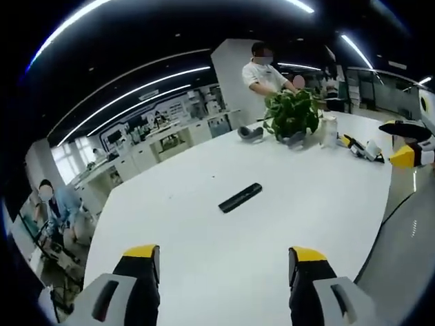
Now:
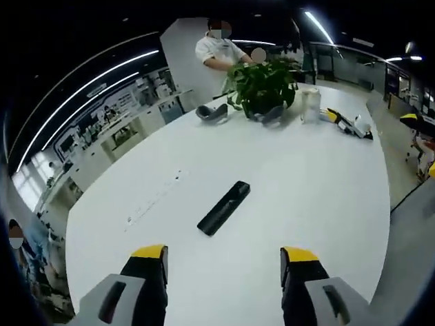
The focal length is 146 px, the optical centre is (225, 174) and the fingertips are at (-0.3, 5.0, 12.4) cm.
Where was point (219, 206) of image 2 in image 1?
[237, 196]
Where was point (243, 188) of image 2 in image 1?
[256, 188]
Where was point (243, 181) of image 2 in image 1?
[259, 183]
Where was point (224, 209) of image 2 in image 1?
[240, 198]
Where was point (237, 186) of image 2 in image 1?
[253, 186]
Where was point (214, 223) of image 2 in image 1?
[230, 206]
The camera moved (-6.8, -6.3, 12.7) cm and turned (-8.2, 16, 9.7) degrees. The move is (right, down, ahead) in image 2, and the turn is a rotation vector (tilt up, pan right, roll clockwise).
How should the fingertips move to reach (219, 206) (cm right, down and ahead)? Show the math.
Match in image 1: (237, 196)
Lens distortion: small
With the camera's turn undone = (237, 196) rotated by (8.2, -16, -9.7) degrees = (198, 176)
Disparity in y = 176 - 206 = -30 px
Pixels from centre = 176 - 174 = 2 px
Depth = (focal length * move down - pixels from centre * move ahead) / disparity = (146 * (-6.3) - 2 * 12.7) / (-30) = (-919.8 - 25.4) / (-30) = -945.2 / (-30) = 31.5 cm
Right of the camera = (x - centre x) * depth / focal length = (219 - 225) * 31.5 / 146 = -1.3 cm
Down from the camera = (y - centre y) * depth / focal length = (206 - 174) * 31.5 / 146 = 6.9 cm
From the fingertips = (right, down, depth) - fingertips = (-1.3, 6.9, 31.5) - (-0.3, 5.0, 12.4) = (-1.0, 1.9, 19.1) cm
Is that point where the fingertips would close? no
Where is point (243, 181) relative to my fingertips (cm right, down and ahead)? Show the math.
Match in image 1: (259, 183)
Lens distortion: small
With the camera's turn undone = (259, 183) rotated by (8.2, -16, -9.7) degrees = (217, 160)
Disparity in x = 217 - 243 = -26 px
Pixels from centre = 217 - 225 = -8 px
Depth = (focal length * move right - pixels from centre * move ahead) / disparity = (146 * (-6.8) - (-8) * 12.7) / (-26) = (-992.8 - (-101.6)) / (-26) = -891.2 / (-26) = 34.3 cm
Right of the camera = (x - centre x) * depth / focal length = (243 - 225) * 34.3 / 146 = 4.2 cm
Down from the camera = (y - centre y) * depth / focal length = (181 - 174) * 34.3 / 146 = 1.6 cm
From the fingertips = (right, down, depth) - fingertips = (4.2, 1.6, 34.3) - (-0.3, 5.0, 12.4) = (4.5, -3.4, 21.9) cm
Is that point where the fingertips would close? no
